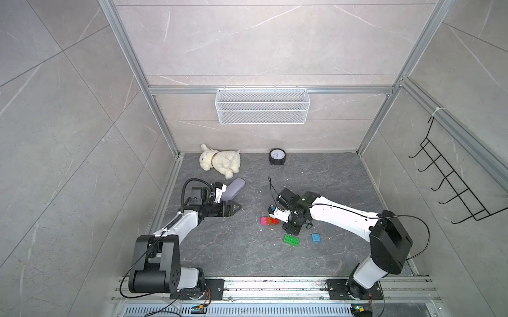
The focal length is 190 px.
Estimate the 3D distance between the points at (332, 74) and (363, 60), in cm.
13.1
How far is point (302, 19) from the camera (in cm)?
73.1
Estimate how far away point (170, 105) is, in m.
1.016
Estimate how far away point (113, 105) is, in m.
0.742
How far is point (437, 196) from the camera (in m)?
0.725
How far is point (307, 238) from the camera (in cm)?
88.0
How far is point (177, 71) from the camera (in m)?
0.884
